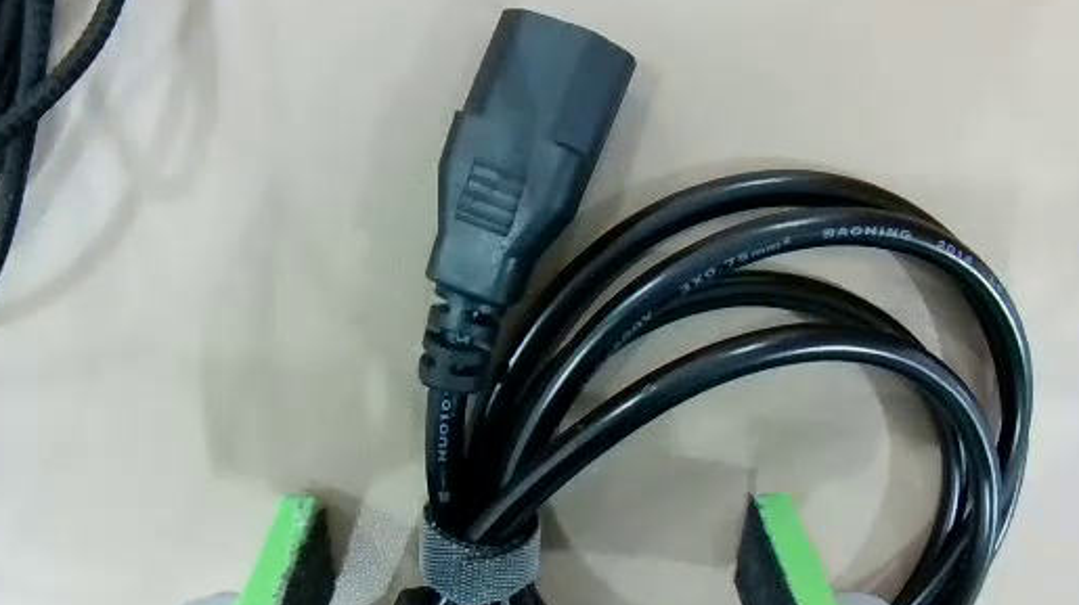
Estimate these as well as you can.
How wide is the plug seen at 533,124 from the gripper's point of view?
around 0.023 m
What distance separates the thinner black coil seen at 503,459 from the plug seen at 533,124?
around 0.056 m
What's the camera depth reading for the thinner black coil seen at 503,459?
around 0.129 m
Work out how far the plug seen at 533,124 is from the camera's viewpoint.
around 0.113 m
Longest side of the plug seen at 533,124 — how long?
around 0.046 m
